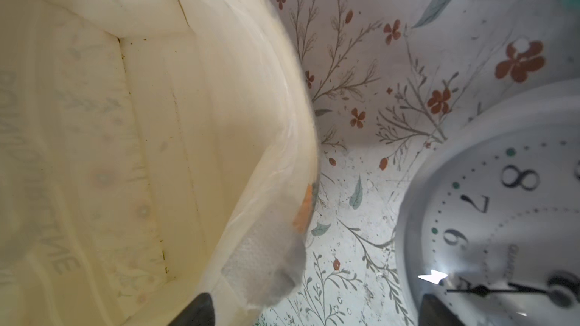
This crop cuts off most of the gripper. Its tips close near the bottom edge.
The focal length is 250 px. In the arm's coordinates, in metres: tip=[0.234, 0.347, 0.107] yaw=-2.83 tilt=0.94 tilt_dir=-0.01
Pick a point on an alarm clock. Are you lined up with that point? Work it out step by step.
Alarm clock: at (540, 228)
Where the gripper would land, going straight down: (438, 240)
Gap right in the image ≈ 0.048 m
Gap up in the image ≈ 0.036 m
Image right, in the arm's axes = (cos(yaw), sin(yaw)) = (cos(-2.83), sin(-2.83)) = (-0.952, -0.307)
Image up, in the arm's axes = (-sin(yaw), cos(yaw)) = (0.307, -0.952)
Move = gap right × image right + gap up × image up = 0.048 × (-0.952, -0.307) + 0.036 × (0.307, -0.952) = (-0.035, -0.049) m
Target = tip + move = (0.234, 0.347) + (-0.035, -0.049) = (0.199, 0.298) m
Distance to move = √((-0.035)² + (-0.049)²) = 0.060 m
Lined up (within 0.02 m)? 0.060 ≥ 0.02, so no
